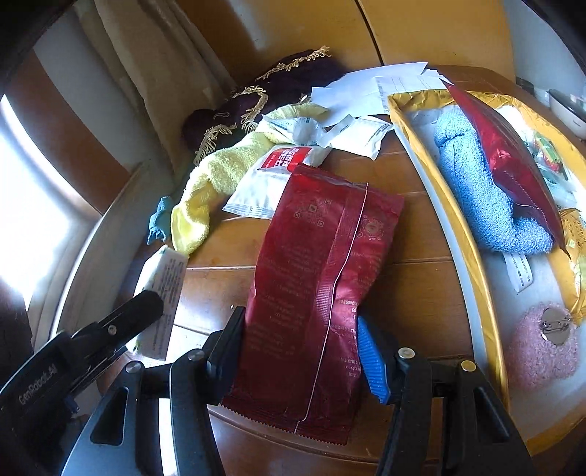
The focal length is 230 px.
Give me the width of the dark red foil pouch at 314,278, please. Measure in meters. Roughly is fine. 0.06 meters
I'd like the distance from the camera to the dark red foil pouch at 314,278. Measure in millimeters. 114 millimeters
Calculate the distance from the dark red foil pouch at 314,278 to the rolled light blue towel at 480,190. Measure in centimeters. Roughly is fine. 11 centimeters
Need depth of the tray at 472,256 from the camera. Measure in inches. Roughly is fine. 3 inches
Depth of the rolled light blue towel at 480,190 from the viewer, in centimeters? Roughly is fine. 10 centimeters
